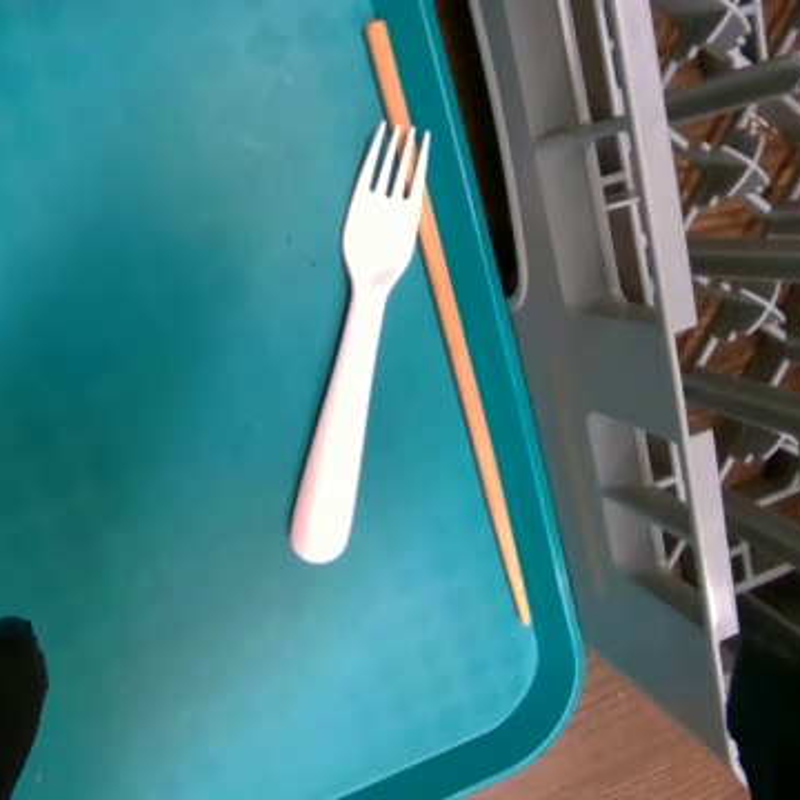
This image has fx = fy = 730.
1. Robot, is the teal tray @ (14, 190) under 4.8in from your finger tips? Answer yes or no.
No
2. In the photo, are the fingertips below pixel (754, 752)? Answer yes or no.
No
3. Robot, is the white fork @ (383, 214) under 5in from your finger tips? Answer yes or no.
No
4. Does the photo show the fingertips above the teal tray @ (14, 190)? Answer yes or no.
No
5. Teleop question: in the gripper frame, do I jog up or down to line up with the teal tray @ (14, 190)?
Up
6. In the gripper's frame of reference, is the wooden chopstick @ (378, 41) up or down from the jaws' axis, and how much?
Up by 2.9in
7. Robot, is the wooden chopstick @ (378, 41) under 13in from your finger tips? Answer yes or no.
Yes
